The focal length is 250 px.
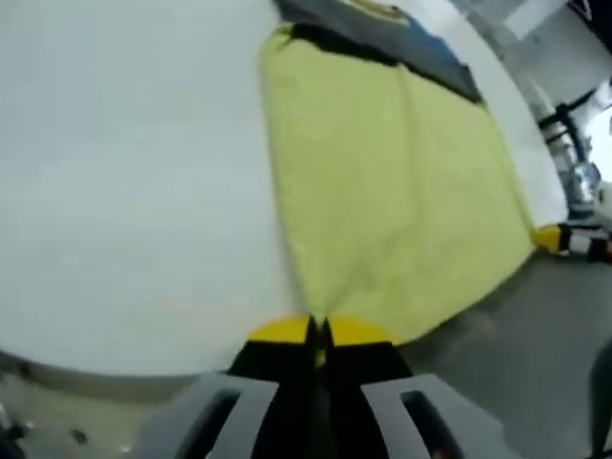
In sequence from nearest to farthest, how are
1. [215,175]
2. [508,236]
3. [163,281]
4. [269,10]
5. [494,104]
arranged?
[163,281] < [215,175] < [269,10] < [508,236] < [494,104]

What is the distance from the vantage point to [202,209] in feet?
0.390

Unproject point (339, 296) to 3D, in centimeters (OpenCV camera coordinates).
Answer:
(1.7, 3.4, 12.6)

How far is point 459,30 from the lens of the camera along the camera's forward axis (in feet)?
1.467

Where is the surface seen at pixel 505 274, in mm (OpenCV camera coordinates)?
(209, 52, 202)

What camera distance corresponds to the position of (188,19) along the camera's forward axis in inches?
5.56

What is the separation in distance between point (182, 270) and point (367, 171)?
4.90 inches

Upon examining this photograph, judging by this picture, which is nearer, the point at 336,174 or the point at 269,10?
the point at 336,174

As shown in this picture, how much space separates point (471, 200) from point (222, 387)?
0.242 metres

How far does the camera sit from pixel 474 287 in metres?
0.177

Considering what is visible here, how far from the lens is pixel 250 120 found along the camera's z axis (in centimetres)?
14.0

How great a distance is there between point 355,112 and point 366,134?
0.066ft

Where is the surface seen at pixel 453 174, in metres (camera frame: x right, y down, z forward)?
(0.136, -0.049, 0.201)

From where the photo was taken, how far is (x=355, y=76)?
0.182 meters

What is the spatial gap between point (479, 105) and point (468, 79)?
1.94 inches

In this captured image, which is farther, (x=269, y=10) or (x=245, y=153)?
(x=269, y=10)

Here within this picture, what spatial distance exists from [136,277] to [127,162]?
6.1 centimetres

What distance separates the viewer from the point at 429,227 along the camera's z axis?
0.556ft

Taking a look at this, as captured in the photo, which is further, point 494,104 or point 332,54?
point 494,104

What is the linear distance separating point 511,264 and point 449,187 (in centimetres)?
13.1

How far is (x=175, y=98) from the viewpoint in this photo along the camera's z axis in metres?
0.125

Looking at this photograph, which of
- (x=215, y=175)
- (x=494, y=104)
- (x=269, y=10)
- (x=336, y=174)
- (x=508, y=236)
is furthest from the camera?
(x=494, y=104)

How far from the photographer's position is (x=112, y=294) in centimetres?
9.1
